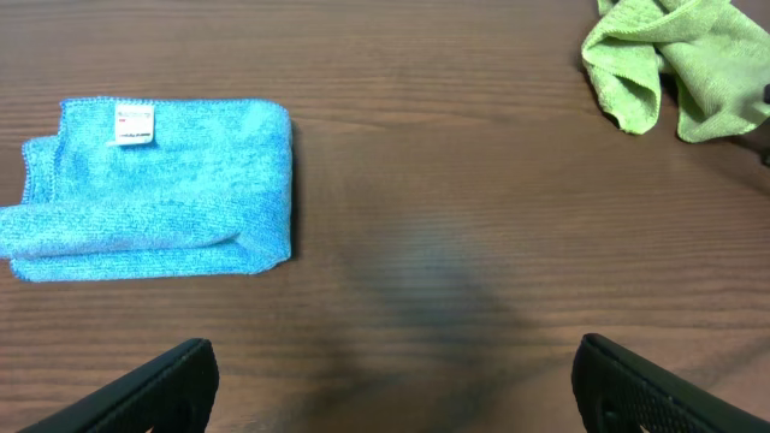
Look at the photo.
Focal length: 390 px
Input: With x increasing rightward, is the step dx from the blue cloth at pixel column 166, row 208 to the image centre positive?
Output: yes
Input: If the light green cloth at pixel column 712, row 43 were pushed a little toward the left edge of the frame, would it get farther from the centre?
Output: no
Input: Which way should the camera pan to bring the light green cloth at pixel column 712, row 43 to the centre of the view, left or right?
Output: right
